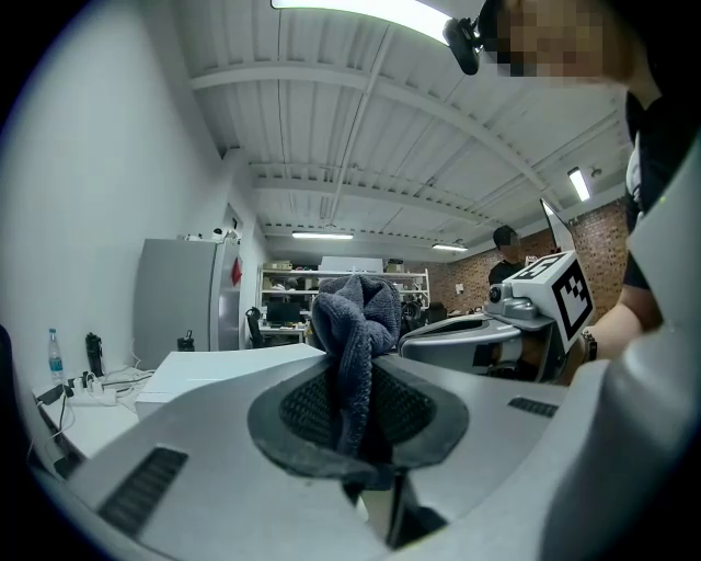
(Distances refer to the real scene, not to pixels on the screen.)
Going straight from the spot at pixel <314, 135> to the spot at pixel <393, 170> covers 112.9 centimeters.
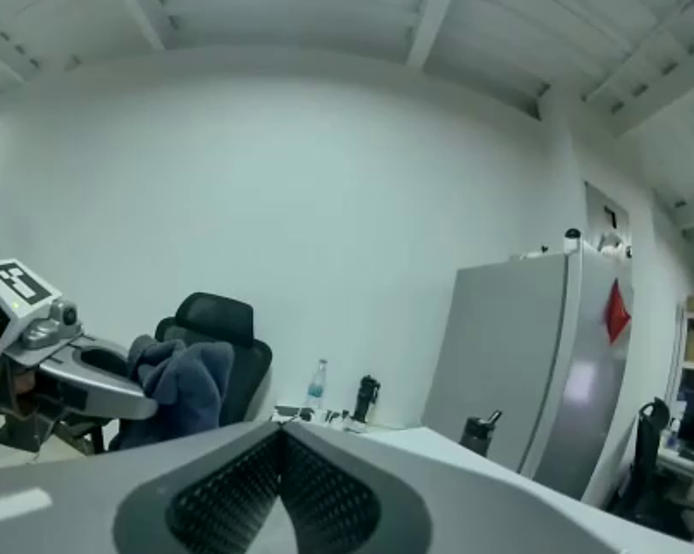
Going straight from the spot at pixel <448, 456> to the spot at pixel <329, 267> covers 91.8 centimeters.
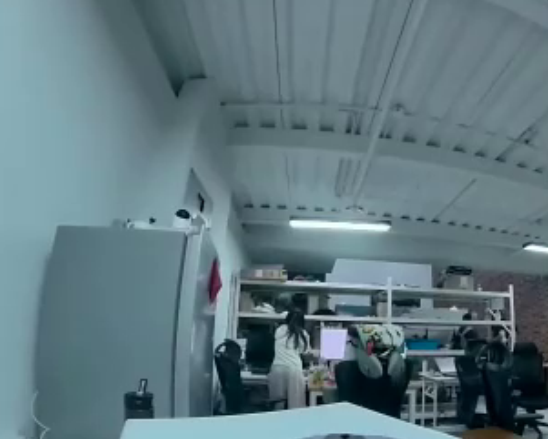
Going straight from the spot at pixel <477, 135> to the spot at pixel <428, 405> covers 304.2 centimeters.
